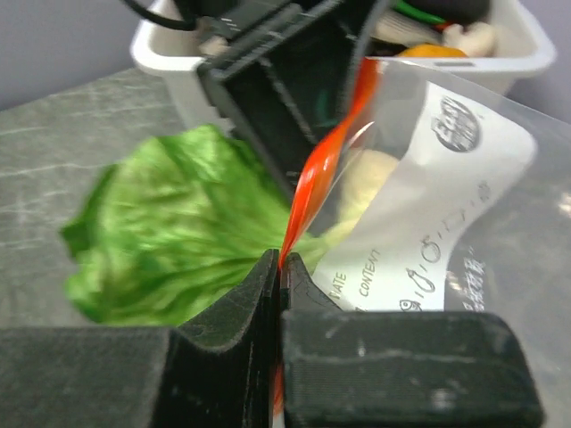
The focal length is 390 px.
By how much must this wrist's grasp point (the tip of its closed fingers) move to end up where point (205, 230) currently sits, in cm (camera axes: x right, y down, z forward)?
(-3.2, -1.1, 1.2)

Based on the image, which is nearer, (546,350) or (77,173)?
(546,350)

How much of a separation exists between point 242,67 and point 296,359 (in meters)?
0.142

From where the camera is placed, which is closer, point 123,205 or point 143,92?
point 123,205

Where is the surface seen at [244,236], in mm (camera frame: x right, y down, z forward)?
(-17, 10, 165)

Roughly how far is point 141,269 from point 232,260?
0.035 meters

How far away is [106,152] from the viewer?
50.5 centimetres

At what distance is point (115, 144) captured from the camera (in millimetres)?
514

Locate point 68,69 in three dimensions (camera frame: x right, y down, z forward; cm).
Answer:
(-32.3, -21.4, 57.9)

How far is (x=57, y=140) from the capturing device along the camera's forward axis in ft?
1.711

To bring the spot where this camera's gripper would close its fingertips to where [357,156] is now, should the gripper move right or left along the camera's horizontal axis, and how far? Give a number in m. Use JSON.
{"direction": "right", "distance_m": 0.034}

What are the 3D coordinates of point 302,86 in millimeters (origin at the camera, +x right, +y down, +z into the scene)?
(8, -55, 167)

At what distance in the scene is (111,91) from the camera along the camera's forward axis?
575mm

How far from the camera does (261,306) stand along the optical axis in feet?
0.306

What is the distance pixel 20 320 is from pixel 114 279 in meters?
0.313

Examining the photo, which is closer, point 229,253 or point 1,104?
point 229,253

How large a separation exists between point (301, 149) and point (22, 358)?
147 millimetres

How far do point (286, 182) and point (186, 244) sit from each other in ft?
0.163

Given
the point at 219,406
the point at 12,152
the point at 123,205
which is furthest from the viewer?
the point at 12,152

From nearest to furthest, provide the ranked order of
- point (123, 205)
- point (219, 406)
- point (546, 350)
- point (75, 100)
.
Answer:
point (219, 406) < point (123, 205) < point (546, 350) < point (75, 100)

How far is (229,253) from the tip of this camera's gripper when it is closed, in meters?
0.025

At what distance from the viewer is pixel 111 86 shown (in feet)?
1.910

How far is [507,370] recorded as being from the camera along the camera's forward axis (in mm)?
31

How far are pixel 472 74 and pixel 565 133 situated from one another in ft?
0.751

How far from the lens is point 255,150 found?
0.165 meters

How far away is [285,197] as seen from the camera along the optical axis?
17.3 cm

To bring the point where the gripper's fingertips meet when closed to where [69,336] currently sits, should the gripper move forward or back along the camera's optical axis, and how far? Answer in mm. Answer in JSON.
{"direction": "back", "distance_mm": 114}
